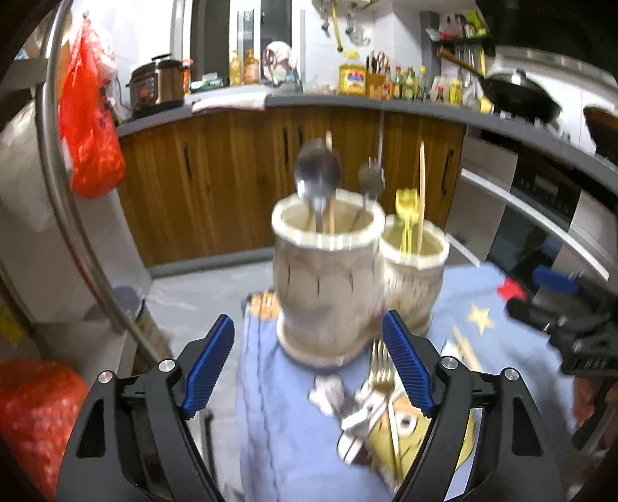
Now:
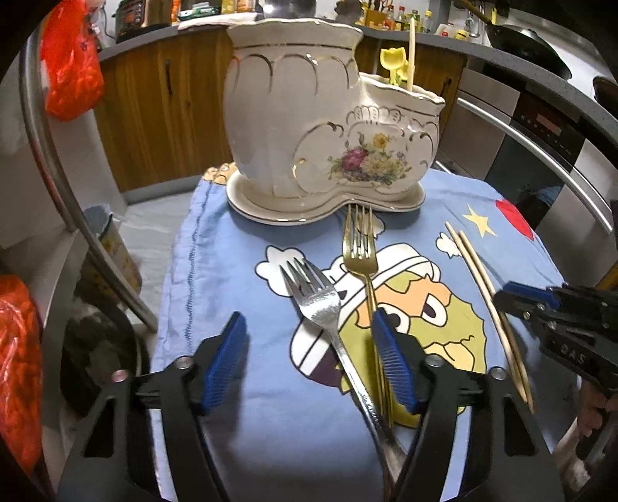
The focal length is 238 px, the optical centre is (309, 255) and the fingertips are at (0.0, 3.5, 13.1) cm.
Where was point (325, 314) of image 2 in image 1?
[358, 426]
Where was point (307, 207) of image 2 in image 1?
[343, 348]
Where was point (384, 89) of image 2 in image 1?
[400, 264]
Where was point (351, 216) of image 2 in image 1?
[375, 350]
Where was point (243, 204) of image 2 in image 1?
[293, 348]
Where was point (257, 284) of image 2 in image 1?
[311, 409]
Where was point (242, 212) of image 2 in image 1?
[294, 357]
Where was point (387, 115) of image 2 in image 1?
[403, 280]
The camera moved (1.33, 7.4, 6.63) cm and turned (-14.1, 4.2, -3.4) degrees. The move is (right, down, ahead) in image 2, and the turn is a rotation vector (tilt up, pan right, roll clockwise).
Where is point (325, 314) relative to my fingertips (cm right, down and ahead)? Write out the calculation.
Same point in image 1: (358, 426)
Lens distortion: too large to triangulate
Depth ≈ 13.0 cm
Right of the camera = (x − centre x) × depth ÷ focal length = (325 − 309) × 13.0 ÷ 238 = 0.9 cm
Down from the camera = (y − centre y) × depth ÷ focal length = (314 − 255) × 13.0 ÷ 238 = 3.2 cm
From the fingertips = (right, down, depth) − fingertips = (0.9, 3.2, 13.0) − (0.0, 3.5, 13.1) = (0.9, -0.3, -0.1) cm
Would closing now pinch that exact spot? yes
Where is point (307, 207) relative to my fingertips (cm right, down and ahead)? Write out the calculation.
Same point in image 1: (343, 348)
Lens distortion: too large to triangulate
Depth ≈ 17.4 cm
Right of the camera = (x − centre x) × depth ÷ focal length = (307 − 309) × 17.4 ÷ 238 = -0.1 cm
Down from the camera = (y − centre y) × depth ÷ focal length = (207 − 255) × 17.4 ÷ 238 = -3.5 cm
From the fingertips = (right, down, depth) − fingertips = (-0.1, -3.5, 17.4) − (0.0, 3.5, 13.1) = (-0.1, -7.0, 4.3) cm
Would closing now pinch that exact spot? no
